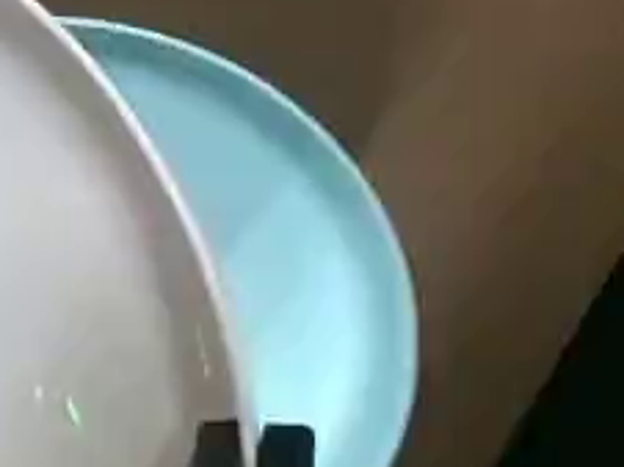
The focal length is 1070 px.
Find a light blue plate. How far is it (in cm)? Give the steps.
Position in the image: (299, 233)
Edge pixels: (187, 41), (393, 457)
Span in pixels = √((393 − 187)² + (457 − 41)²) = 464 px
Physical span ≈ 12.3 cm
Depth = focal length × physical span ÷ span in pixels = 1070 × 12.3 ÷ 464 = 28.4 cm
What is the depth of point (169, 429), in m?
0.17
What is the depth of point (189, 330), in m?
0.16
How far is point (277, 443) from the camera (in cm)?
14.0
